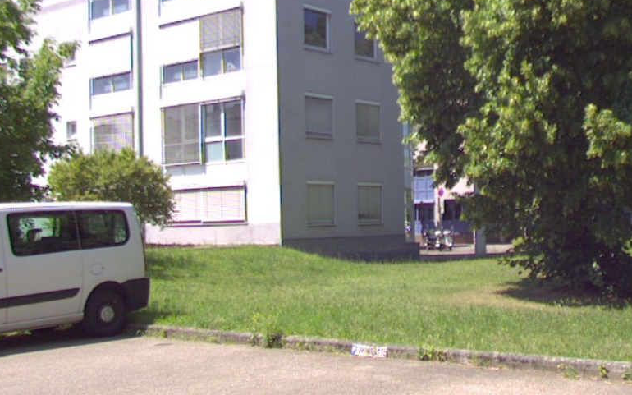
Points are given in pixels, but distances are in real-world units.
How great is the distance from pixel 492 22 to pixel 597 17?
184 cm

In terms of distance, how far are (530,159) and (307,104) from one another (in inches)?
664

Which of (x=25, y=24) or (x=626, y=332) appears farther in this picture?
(x=25, y=24)

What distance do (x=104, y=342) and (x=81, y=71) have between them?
2556 centimetres

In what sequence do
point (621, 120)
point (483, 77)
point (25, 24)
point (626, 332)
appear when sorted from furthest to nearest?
point (25, 24) > point (483, 77) > point (621, 120) > point (626, 332)

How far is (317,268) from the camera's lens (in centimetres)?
2229

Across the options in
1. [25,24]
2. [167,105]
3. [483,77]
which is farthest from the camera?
[167,105]

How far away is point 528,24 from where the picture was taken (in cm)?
1275

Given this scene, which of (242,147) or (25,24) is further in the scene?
(242,147)

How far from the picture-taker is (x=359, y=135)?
31073mm

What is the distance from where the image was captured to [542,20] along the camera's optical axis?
1248 centimetres

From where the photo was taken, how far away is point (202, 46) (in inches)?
1202

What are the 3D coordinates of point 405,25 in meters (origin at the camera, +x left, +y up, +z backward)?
(-1.50, 2.76, -13.54)

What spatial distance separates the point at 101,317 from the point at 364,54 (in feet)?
75.8

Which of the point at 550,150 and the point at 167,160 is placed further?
the point at 167,160

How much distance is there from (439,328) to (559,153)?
4.06m

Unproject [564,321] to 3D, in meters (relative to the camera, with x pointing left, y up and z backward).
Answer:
(-3.20, -1.55, -10.29)

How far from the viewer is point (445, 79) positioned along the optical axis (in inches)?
586

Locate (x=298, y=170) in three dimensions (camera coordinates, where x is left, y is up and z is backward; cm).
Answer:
(56, 91, -2864)

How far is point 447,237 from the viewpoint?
1984 inches

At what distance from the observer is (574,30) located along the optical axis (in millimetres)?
12360

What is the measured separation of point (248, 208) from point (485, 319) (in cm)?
1849

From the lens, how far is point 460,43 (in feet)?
48.0
